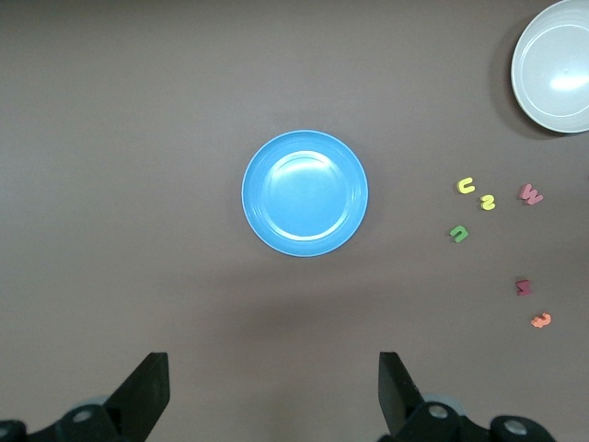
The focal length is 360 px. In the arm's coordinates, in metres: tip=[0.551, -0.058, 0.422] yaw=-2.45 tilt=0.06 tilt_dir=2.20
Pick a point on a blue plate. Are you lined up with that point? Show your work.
Blue plate: at (306, 184)
Going straight down, the gripper lands at: (292, 226)
Error right in the picture ≈ 0.024 m
Error up in the picture ≈ 0.066 m
Picture right, in the arm's axes = (cos(yaw), sin(yaw)) = (cos(-2.45), sin(-2.45)) = (-0.770, -0.638)
Picture up, in the arm's axes = (-sin(yaw), cos(yaw)) = (0.638, -0.770)
Move = error right · picture right + error up · picture up = 0.024 · (-0.770, -0.638) + 0.066 · (0.638, -0.770) = (0.024, -0.066) m
Goal = tip + move = (0.551, -0.058) + (0.024, -0.066) = (0.575, -0.124) m
Length of the move = √(0.024² + (-0.066)²) = 0.070 m
Lined up (within 0.02 m)? 0.070 ≥ 0.02, so no
